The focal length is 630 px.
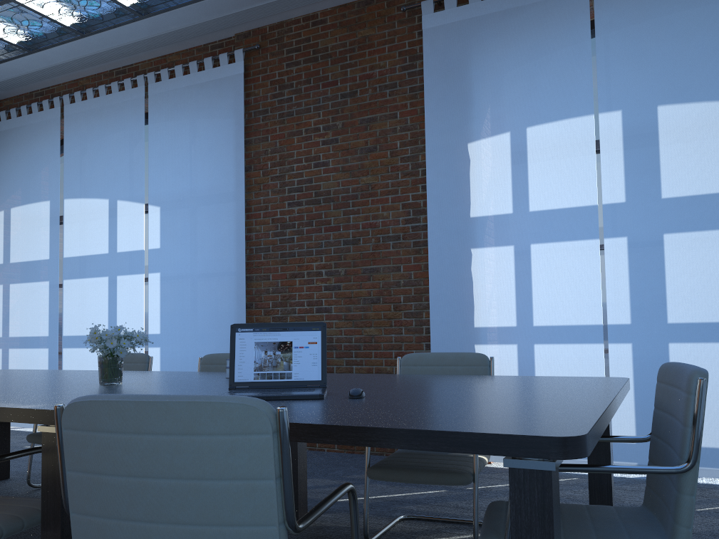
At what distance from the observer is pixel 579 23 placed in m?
4.78

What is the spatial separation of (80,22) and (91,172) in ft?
5.19

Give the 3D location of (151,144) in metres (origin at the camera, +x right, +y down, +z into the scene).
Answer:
(-2.15, -1.29, 6.59)

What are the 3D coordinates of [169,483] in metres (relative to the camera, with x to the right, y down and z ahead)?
(-0.39, 0.45, 1.30)

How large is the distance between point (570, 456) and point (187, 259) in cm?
537

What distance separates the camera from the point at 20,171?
7480 millimetres

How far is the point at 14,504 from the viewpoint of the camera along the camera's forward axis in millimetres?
2420

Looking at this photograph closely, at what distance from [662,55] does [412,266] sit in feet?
7.79

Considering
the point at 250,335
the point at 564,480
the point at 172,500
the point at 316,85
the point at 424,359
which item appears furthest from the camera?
the point at 316,85

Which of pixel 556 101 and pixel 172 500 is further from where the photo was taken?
pixel 556 101

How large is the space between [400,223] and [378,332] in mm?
945

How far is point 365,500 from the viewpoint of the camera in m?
3.03

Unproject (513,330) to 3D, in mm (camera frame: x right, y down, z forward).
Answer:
(1173, 468, 4798)

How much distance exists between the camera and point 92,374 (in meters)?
4.03

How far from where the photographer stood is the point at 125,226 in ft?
21.9

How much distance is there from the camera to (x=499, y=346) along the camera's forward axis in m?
4.83

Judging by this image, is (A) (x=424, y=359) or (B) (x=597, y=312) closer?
(A) (x=424, y=359)

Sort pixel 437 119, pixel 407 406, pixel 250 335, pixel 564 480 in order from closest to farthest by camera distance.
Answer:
1. pixel 407 406
2. pixel 250 335
3. pixel 564 480
4. pixel 437 119

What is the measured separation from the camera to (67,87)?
7.38 meters

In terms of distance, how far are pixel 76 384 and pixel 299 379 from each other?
139cm

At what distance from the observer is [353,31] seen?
5718mm

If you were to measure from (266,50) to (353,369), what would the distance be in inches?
124
